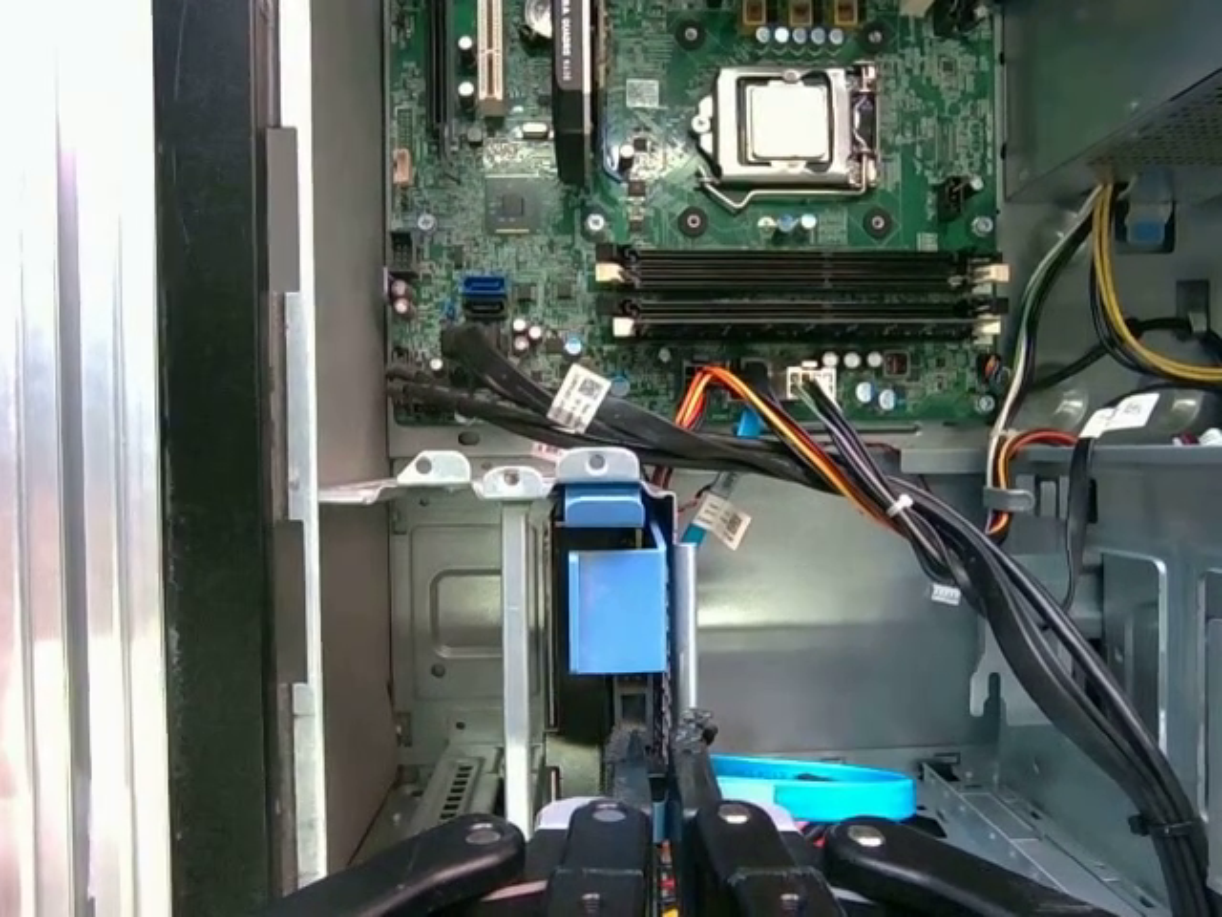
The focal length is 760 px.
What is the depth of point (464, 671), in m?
0.311
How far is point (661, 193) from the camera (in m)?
0.298
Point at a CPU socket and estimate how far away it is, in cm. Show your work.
Location: (783, 132)
Endpoints: (698, 138), (875, 134)
Apparent size = sqrt((875 - 698)^2 + (138 - 134)^2) = 177 px
Physical size: about 7.2 cm
Depth = focal length * physical size / apparent size = 760 * 7.2 / 177 = 30.9 cm
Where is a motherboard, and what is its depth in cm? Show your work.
Location: (655, 190)
Endpoints: (388, 212), (993, 212)
Apparent size = 993 - 388 = 605 px
Physical size: about 24.3 cm
Depth = focal length * physical size / apparent size = 760 * 24.3 / 605 = 30.5 cm
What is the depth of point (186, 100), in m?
0.137
